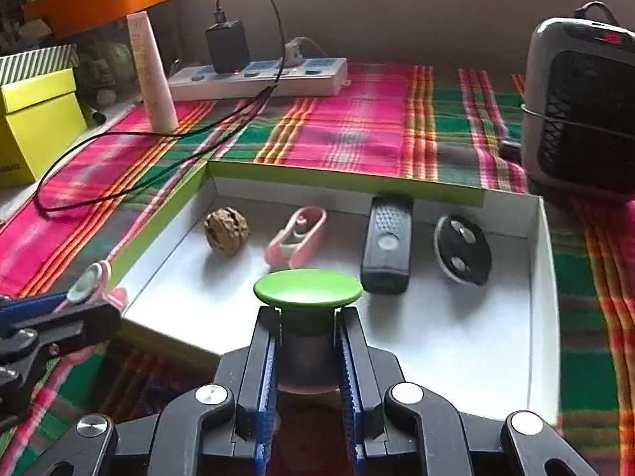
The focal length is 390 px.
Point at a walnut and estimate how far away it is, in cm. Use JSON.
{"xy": [226, 228], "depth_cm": 24.5}
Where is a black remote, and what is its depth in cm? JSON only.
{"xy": [385, 268], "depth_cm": 20.5}
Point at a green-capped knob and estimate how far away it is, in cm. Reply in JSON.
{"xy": [286, 288], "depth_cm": 11.5}
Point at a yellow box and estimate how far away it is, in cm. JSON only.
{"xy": [3, 139], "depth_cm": 36.9}
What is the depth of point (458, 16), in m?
0.502
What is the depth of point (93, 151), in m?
0.435
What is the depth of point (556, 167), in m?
0.247
